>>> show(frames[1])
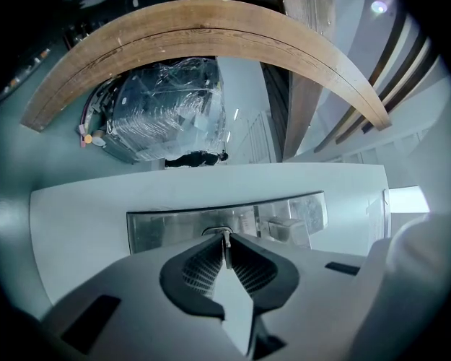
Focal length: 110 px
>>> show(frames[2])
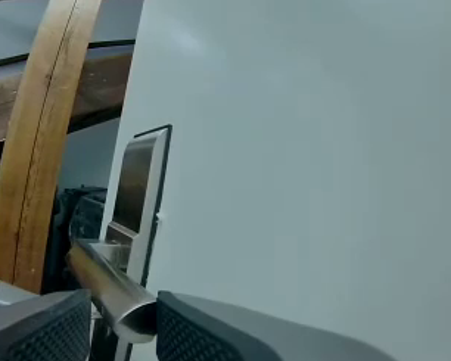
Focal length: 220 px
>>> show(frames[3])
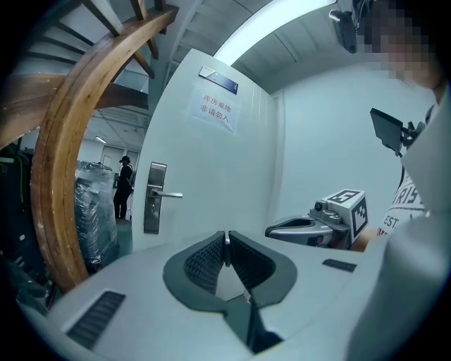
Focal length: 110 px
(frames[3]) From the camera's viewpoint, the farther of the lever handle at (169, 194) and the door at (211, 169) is the door.
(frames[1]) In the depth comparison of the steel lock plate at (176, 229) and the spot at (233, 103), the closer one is the steel lock plate at (176, 229).
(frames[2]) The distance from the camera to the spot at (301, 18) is 15 cm.
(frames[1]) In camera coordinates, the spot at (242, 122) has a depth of 280 cm.
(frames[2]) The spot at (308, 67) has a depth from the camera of 14 cm.
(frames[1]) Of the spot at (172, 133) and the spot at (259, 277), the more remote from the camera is the spot at (172, 133).
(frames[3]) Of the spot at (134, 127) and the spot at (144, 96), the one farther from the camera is the spot at (134, 127).
